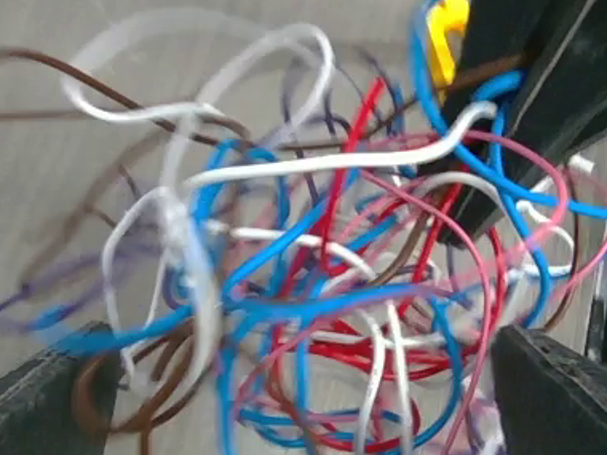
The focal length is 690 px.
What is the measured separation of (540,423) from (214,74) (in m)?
0.340

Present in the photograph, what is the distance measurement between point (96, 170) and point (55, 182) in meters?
0.023

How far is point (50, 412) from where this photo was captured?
111 mm

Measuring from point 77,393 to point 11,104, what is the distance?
30.0 centimetres

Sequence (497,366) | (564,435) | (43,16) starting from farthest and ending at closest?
(43,16)
(497,366)
(564,435)

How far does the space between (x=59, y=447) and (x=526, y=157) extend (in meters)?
0.098

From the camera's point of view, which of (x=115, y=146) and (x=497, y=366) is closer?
(x=497, y=366)

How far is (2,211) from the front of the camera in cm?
36.3

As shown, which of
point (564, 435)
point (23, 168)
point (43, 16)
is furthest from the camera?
point (43, 16)

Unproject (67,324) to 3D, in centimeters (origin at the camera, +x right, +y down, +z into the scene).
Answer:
(-12.0, 5.0, 35.4)

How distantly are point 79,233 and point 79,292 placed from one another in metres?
0.032

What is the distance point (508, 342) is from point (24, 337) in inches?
10.95

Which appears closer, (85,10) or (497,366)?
(497,366)

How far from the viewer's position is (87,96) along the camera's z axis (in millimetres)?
394

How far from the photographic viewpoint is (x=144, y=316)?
1.200 feet

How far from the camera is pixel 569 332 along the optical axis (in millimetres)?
431

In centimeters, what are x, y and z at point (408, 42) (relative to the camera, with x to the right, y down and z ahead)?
(7.0, -12.4, 46.5)

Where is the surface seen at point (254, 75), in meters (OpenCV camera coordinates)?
(-0.029, -0.092, 0.427)

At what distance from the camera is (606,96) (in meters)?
0.115

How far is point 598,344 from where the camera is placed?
1.422 feet

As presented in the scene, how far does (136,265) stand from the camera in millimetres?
373

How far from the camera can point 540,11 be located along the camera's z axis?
0.381ft

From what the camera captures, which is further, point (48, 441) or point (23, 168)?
point (23, 168)
